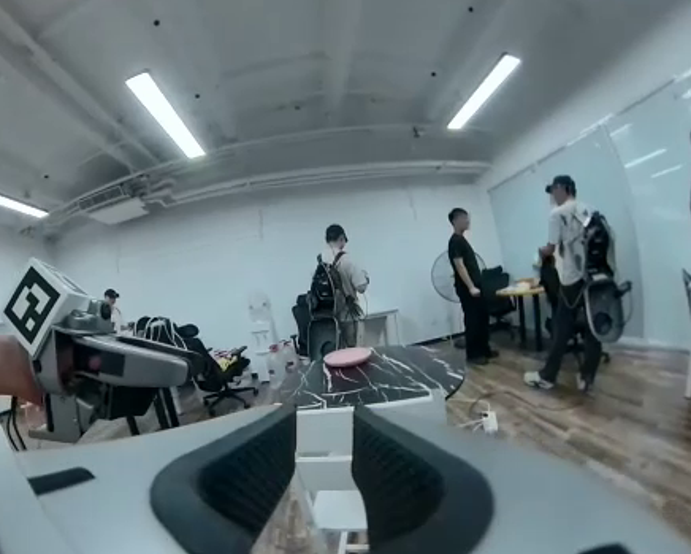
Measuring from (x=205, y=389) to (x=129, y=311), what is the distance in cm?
229.4

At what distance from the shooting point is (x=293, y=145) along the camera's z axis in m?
3.619

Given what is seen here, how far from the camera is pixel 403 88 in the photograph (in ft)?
9.466

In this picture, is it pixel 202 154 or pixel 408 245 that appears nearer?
pixel 202 154

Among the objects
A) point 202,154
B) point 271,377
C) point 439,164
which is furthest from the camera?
point 439,164

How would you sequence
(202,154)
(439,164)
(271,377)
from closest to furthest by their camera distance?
(202,154) < (271,377) < (439,164)

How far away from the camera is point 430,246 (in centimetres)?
374.0

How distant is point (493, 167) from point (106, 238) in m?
6.583

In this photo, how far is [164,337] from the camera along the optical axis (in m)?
1.555

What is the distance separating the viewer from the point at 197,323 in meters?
3.131

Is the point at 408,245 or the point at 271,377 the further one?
the point at 408,245

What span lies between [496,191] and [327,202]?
272.3cm

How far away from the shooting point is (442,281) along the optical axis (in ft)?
10.869

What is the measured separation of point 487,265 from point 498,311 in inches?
37.19

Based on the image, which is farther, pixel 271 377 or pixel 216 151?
pixel 271 377

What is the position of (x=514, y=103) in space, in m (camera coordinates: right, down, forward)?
(2.390, -2.430, 2.644)

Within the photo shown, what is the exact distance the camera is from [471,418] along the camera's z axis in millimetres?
1494

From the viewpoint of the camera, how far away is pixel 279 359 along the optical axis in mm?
2850

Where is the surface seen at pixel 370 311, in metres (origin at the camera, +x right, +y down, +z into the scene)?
(0.366, 0.511, 3.512)

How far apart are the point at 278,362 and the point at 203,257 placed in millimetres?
1941

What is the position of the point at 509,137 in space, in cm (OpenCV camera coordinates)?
(241.6, -205.3, 294.9)

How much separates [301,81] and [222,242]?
8.060 ft

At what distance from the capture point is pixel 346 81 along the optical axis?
266.9cm
